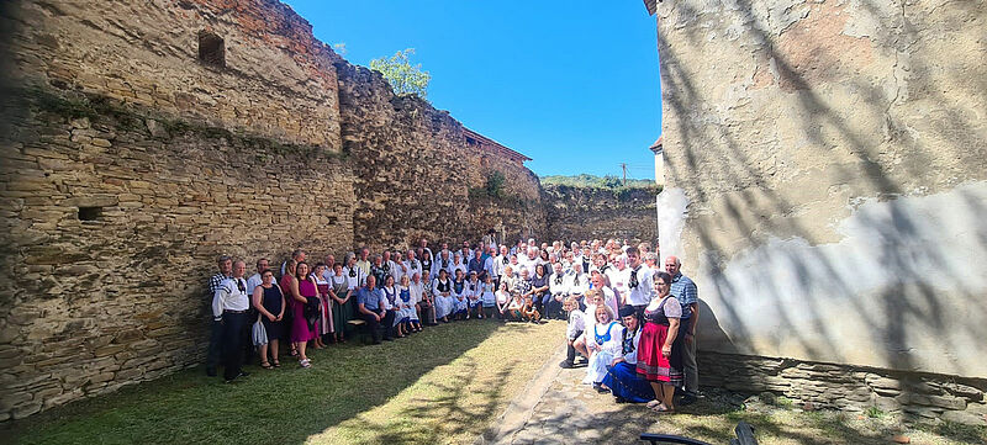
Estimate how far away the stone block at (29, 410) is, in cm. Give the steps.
Edge pixels: (12, 415), (42, 404)
Actual span ≈ 32.9 cm
Apparent span = √((42 − 12)² + (415 − 404)²) = 32 px
Focal length ≈ 430 px
Distance from the camera = focal length × actual span ÷ apparent span = 430 × 32.9 ÷ 32 = 442.1 cm
